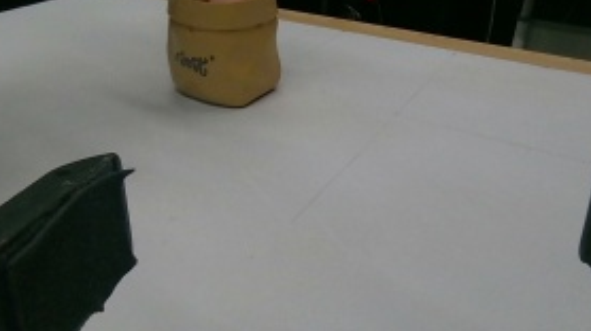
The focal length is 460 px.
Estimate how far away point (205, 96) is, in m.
0.333
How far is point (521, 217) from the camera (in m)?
0.232
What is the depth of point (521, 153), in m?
0.281
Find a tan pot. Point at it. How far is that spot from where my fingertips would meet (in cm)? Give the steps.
Where the fingertips would meet: pixel (352, 183), depth ≈ 11.2 cm
Tan pot: pixel (222, 39), depth ≈ 30.6 cm
Ahead = object depth - fingertip depth = 30.6 - 11.2 = 19.4 cm
Right of the fingertips ≈ -7.1 cm
Down from the fingertips ≈ -8.5 cm
Straight-line distance = √(ahead² + right² + down²) = √(19.4² + (-7.1)² + (-8.5)²) = 22.3 cm
